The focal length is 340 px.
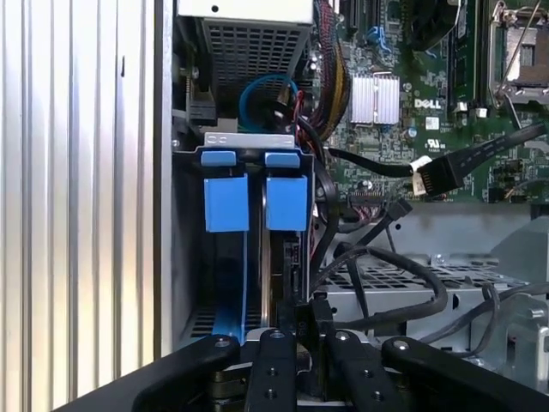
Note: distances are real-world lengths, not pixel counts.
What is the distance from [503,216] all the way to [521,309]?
0.584 feet

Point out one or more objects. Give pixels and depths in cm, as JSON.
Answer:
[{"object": "disk", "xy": [287, 203], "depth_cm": 16.8}]

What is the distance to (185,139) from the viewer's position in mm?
180

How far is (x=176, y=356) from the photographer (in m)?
0.10

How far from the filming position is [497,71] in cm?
31.9

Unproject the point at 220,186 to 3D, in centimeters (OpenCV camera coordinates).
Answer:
(-2.6, -1.1, 16.4)

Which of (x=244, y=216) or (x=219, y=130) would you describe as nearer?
(x=244, y=216)

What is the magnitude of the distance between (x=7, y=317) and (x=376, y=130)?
37.2 centimetres

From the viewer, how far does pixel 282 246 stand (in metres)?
0.17

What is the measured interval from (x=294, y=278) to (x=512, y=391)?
0.350ft

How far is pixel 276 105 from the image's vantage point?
233mm

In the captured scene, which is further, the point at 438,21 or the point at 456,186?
the point at 438,21

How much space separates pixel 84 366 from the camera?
30.9 centimetres

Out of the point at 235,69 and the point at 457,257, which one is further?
the point at 457,257

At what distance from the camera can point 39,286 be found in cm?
30.2

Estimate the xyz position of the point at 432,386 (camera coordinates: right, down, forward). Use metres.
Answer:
(0.042, 0.048, 0.090)

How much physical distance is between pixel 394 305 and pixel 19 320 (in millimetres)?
321

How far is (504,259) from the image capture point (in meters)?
0.28
